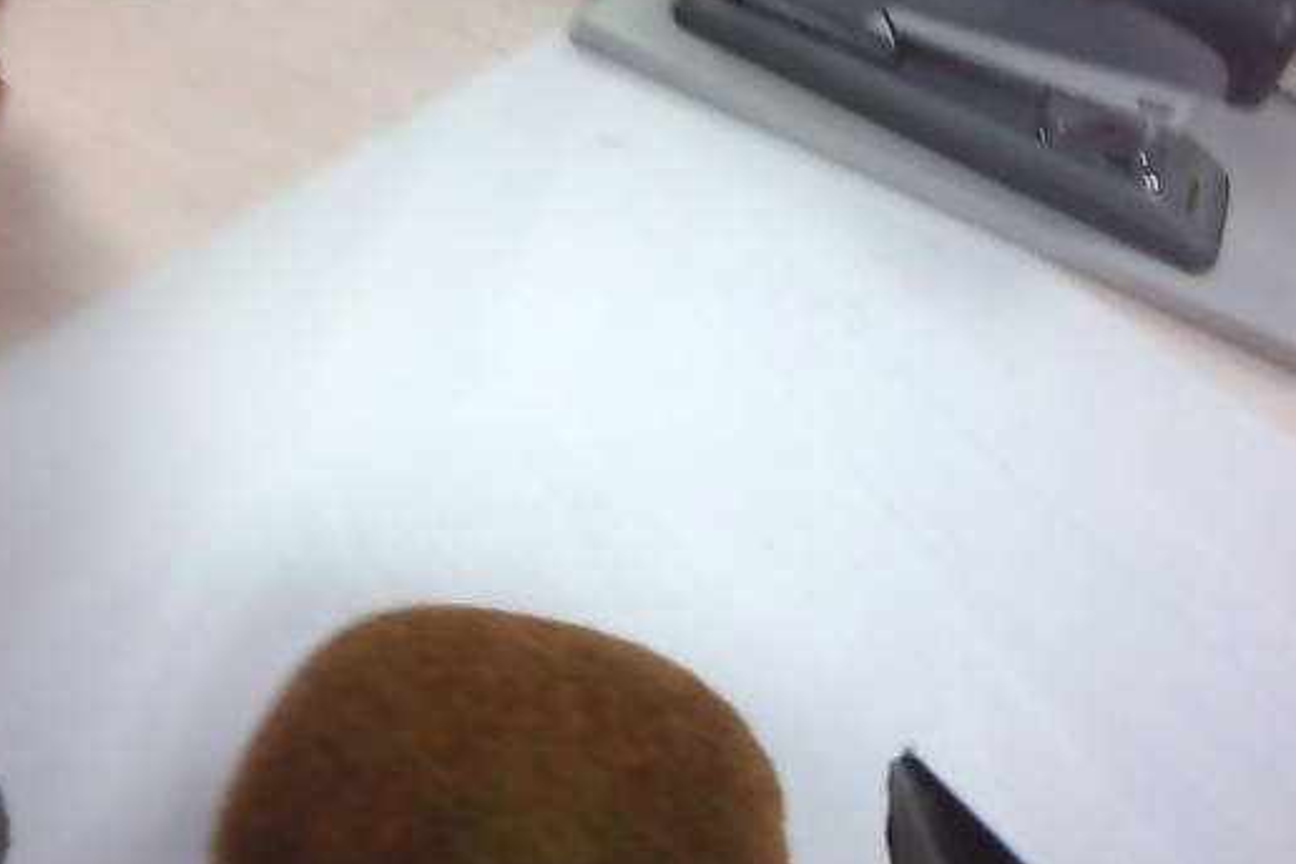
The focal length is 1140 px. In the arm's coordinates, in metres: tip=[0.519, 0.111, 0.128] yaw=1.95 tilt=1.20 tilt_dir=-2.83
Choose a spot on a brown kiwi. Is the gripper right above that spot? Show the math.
Brown kiwi: pixel (503, 784)
Going straight down, the gripper lands at: (414, 851)
Gap right in the image ≈ 0.008 m
Gap up in the image ≈ 0.007 m
Image right, in the arm's axes = (cos(yaw), sin(yaw)) = (cos(1.95), sin(1.95)) = (-0.370, 0.929)
Image up, in the arm's axes = (-sin(yaw), cos(yaw)) = (-0.929, -0.370)
Move = gap right * image right + gap up * image up = 0.008 * (-0.370, 0.929) + 0.007 * (-0.929, -0.370) = (-0.009, 0.005) m
New position = tip + move = (0.519, 0.111) + (-0.009, 0.005) = (0.510, 0.116) m
Length of the move = sqrt((-0.009)^2 + 0.005^2) = 0.010 m
Lined up (within 0.02 m)? 0.010 < 0.02, so yes
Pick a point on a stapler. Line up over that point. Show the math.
Stapler: pixel (985, 56)
Going straight down, the gripper lands at: (414, 851)
Gap right in the image ≈ 0.111 m
Gap up in the image ≈ 0.173 m
Image right, in the arm's axes = (cos(yaw), sin(yaw)) = (cos(1.95), sin(1.95)) = (-0.370, 0.929)
Image up, in the arm's axes = (-sin(yaw), cos(yaw)) = (-0.929, -0.370)
Move = gap right * image right + gap up * image up = 0.111 * (-0.370, 0.929) + 0.173 * (-0.929, -0.370) = (-0.202, 0.039) m
New position = tip + move = (0.519, 0.111) + (-0.202, 0.039) = (0.317, 0.150) m
Length of the move = sqrt((-0.202)^2 + 0.039^2) = 0.206 m
Already lined up (within 0.02 m)? 0.206 >= 0.02, so no
